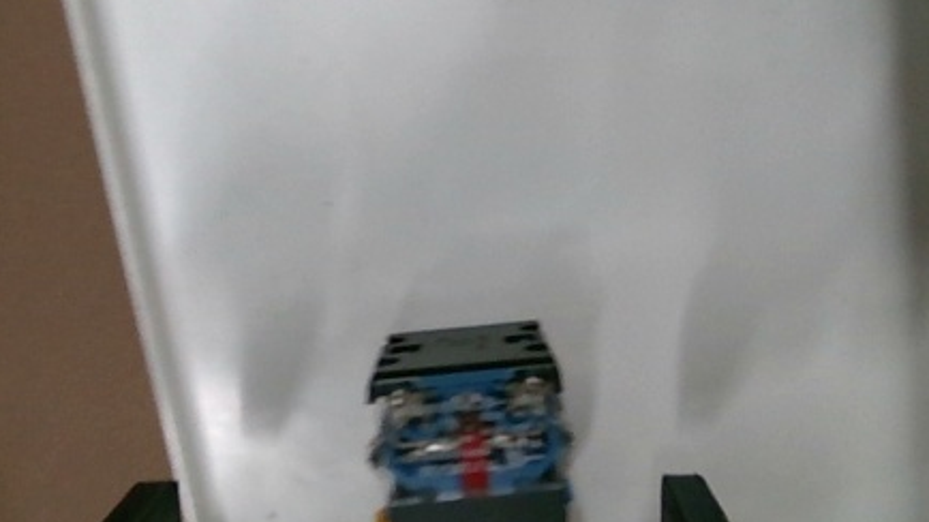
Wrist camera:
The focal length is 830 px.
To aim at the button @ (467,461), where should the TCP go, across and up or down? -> 0.9 cm to the right, 0.9 cm up
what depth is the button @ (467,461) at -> 15.9 cm
